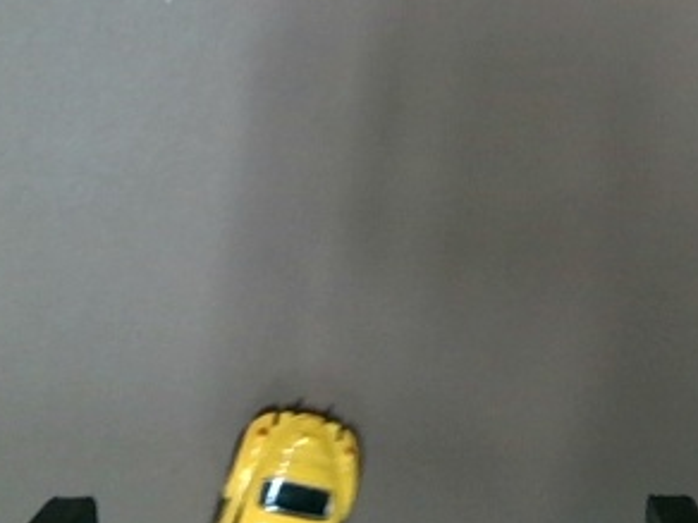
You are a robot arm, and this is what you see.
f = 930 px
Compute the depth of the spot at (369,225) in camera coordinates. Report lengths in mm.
346 millimeters
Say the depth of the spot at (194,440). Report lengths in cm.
36.3 centimeters
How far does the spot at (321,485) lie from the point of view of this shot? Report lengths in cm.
34.4 centimeters
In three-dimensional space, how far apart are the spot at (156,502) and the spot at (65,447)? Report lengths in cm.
4.0 centimeters
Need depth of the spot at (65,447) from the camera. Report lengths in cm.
35.8 centimeters
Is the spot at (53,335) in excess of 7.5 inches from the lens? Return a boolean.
True
